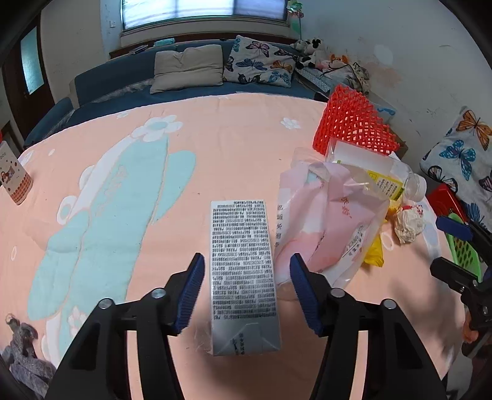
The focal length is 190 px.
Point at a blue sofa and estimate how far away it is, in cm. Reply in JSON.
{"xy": [123, 77], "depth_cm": 110.4}
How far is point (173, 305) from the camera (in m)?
0.070
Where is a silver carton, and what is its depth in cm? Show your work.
Location: (243, 271)
Edges: (209, 278), (274, 277)
Size in pixels = sqrt((274 - 209)^2 + (278 - 277)^2) = 65 px
Real size: about 3.8 cm
Depth = focal length * real size / size in pixels = 190 * 3.8 / 65 = 11.1 cm
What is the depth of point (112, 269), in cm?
16.2
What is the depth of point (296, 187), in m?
0.130
